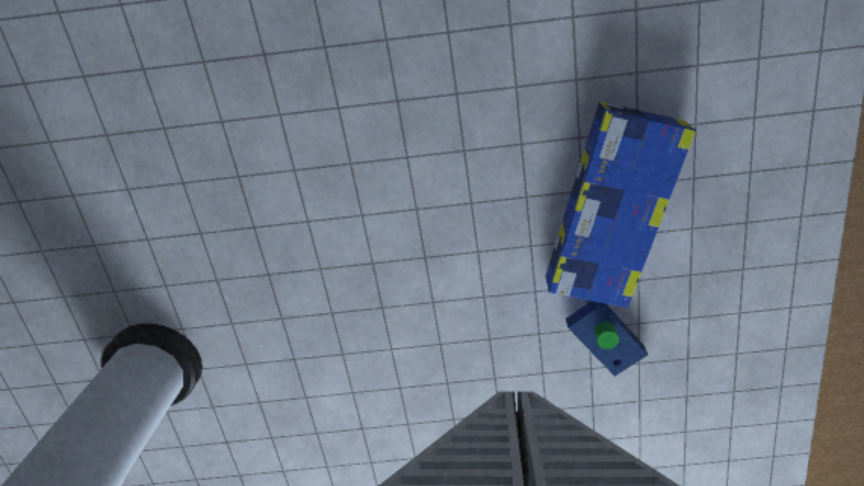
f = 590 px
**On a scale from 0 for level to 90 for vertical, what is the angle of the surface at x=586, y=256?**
0°

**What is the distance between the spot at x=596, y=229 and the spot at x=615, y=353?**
14.7 centimetres

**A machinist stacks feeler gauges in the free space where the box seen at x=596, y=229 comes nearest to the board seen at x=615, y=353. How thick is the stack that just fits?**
1.0 centimetres

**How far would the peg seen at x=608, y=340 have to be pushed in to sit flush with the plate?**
1.5 centimetres

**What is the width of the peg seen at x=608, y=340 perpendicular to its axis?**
2.0 centimetres

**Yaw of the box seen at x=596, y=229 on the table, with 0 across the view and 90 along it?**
79°

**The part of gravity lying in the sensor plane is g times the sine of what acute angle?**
28°

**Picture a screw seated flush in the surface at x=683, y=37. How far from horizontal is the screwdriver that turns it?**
90°

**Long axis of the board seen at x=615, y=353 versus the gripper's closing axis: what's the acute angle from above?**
49°

